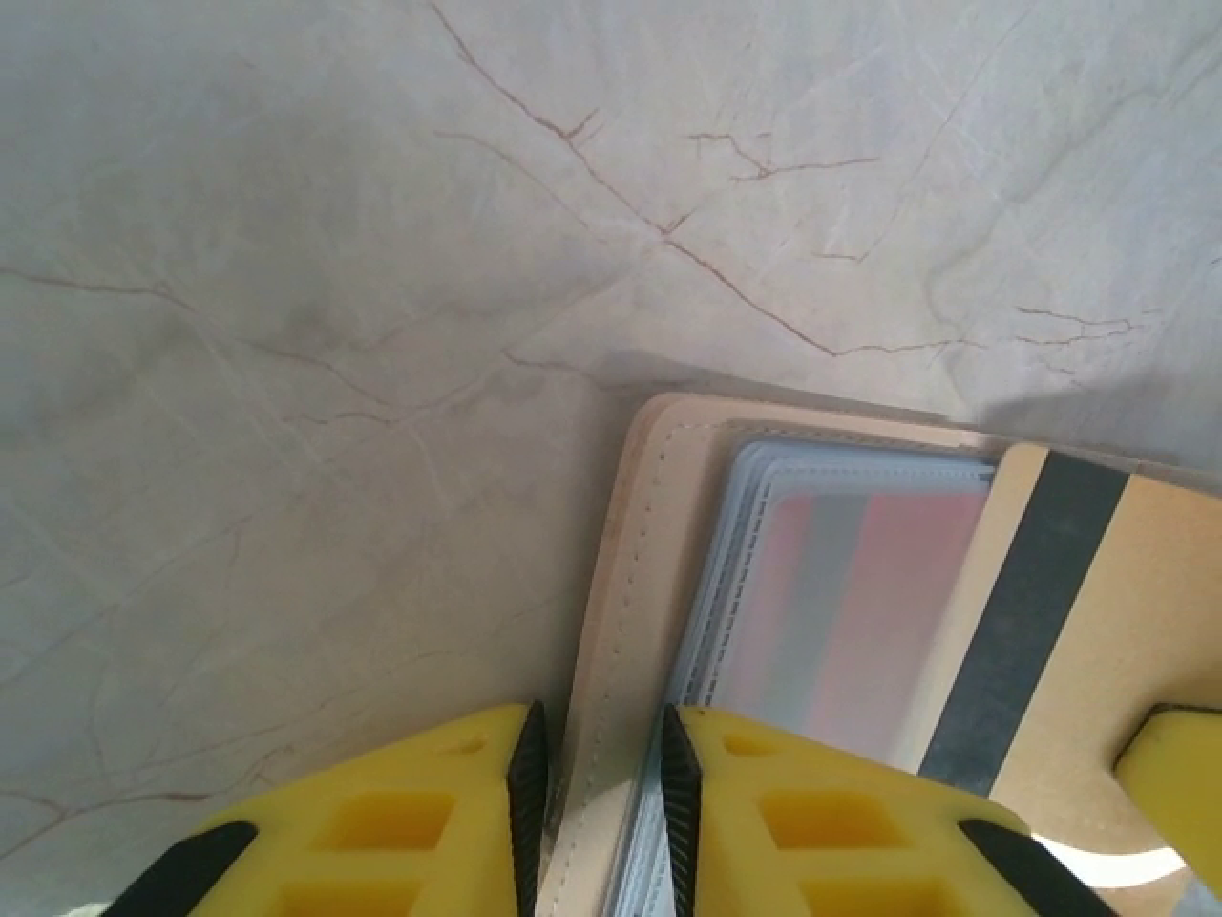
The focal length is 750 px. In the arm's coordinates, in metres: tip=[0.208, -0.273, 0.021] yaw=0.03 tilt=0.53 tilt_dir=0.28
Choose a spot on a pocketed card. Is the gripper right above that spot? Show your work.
Pocketed card: at (837, 549)
Where the gripper would land: (605, 743)
Gap right in the image ≈ 0.033 m
Gap up in the image ≈ 0.020 m
Image right, in the arm's axes = (cos(yaw), sin(yaw)) = (cos(0.03), sin(0.03)) = (1.000, 0.030)
Image up, in the arm's axes = (-sin(yaw), cos(yaw)) = (-0.030, 1.000)
Move = gap right · image right + gap up · image up = 0.033 · (1.000, 0.030) + 0.020 · (-0.030, 1.000) = (0.032, 0.021) m
Goal = tip + move = (0.208, -0.273) + (0.032, 0.021) = (0.240, -0.252) m
Distance to move = √(0.032² + 0.021²) = 0.038 m
Lined up (within 0.02 m)? 0.038 ≥ 0.02, so no
